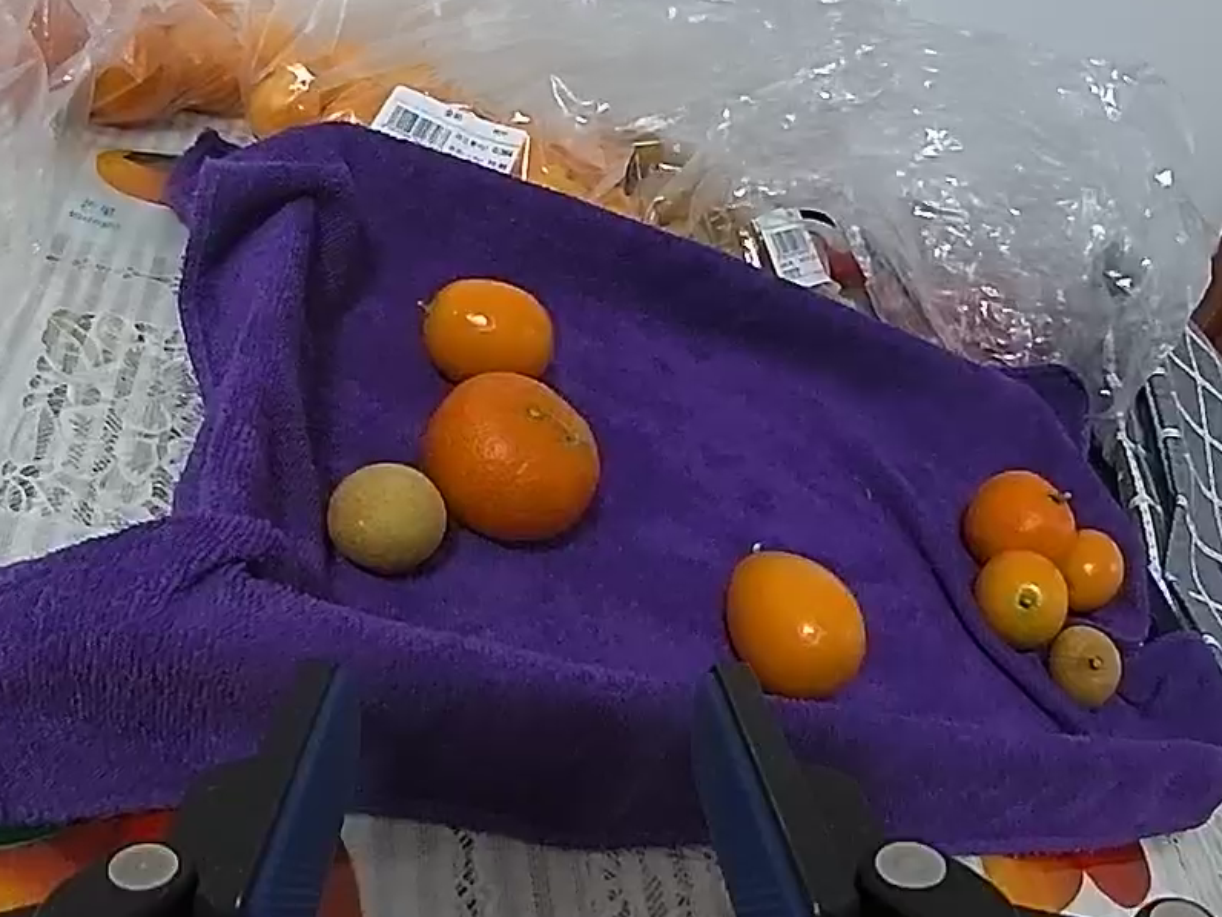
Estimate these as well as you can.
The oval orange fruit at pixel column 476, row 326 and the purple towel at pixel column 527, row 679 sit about 5 inches from each other.
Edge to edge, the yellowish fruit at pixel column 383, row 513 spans 1 inch.
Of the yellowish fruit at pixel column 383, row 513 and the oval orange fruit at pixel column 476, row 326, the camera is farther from the oval orange fruit.
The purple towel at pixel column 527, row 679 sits 6 inches from the camera.
